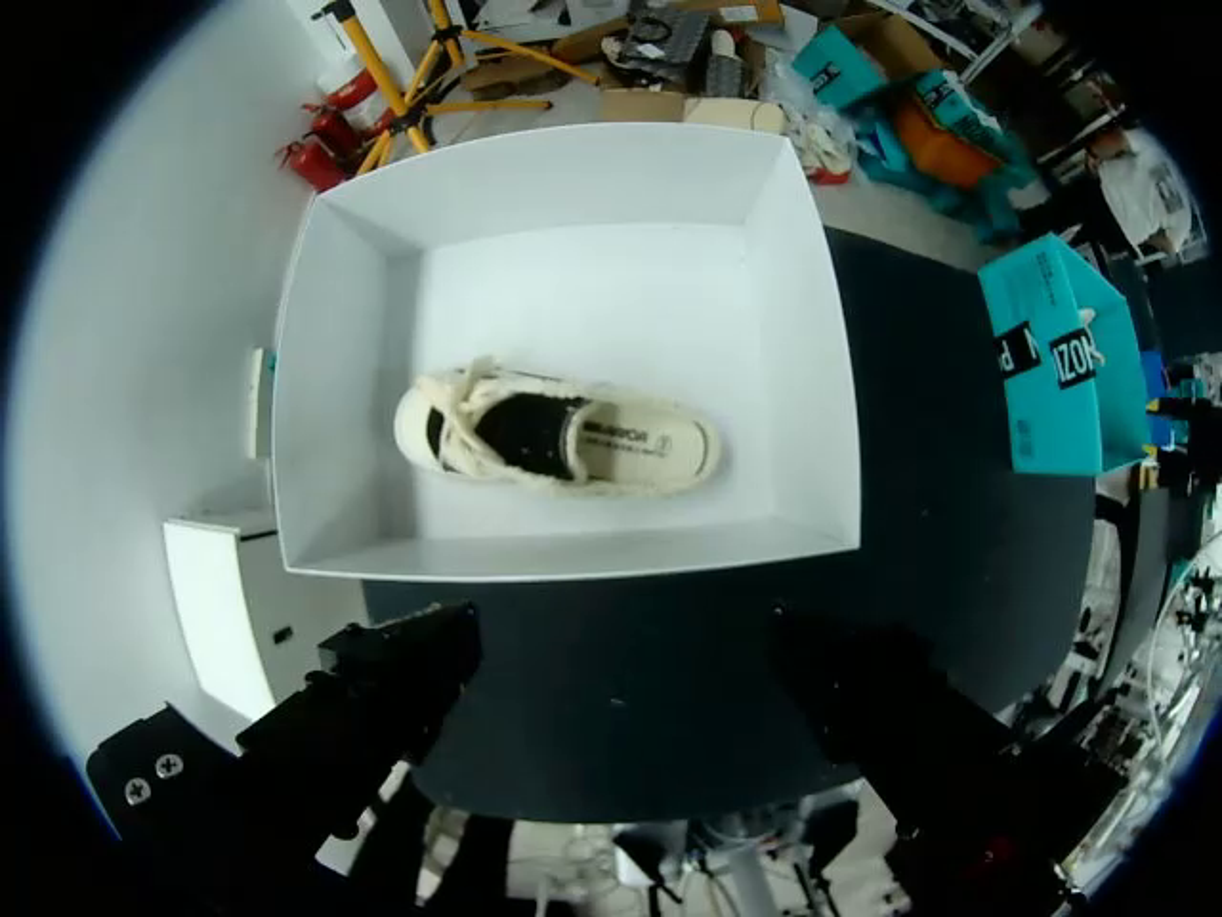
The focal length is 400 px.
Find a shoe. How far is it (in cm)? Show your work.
Pixel: (482, 421)
Endpoints: (546, 487), (568, 382)
Apparent size = √((568 − 546)² + (487 − 382)²) = 107 px
Actual size ≈ 7.3 cm
Distance = focal length × actual size / apparent size = 400 × 7.3 / 107 = 27.3 cm
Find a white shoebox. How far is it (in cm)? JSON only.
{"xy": [638, 256], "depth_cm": 33.9}
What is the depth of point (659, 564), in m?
0.22
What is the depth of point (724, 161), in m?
0.23
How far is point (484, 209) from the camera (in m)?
0.28
